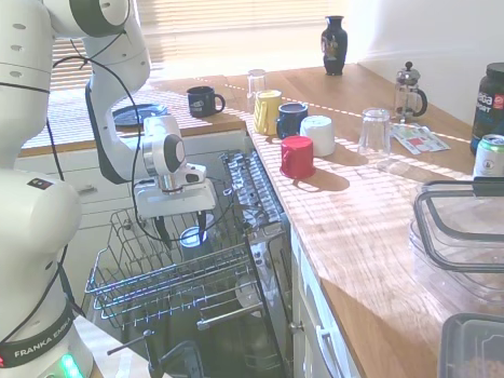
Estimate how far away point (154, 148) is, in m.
0.91
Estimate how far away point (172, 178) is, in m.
1.02
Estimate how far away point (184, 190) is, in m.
1.05
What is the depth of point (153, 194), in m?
1.06
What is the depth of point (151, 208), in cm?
106.5
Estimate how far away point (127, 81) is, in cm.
78.8
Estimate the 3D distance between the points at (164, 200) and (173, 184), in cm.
6.4
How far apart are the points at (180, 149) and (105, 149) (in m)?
0.16
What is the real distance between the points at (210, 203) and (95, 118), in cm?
35.7
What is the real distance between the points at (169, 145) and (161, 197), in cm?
19.8
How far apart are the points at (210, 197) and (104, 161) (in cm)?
27.5
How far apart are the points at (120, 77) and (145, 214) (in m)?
0.42
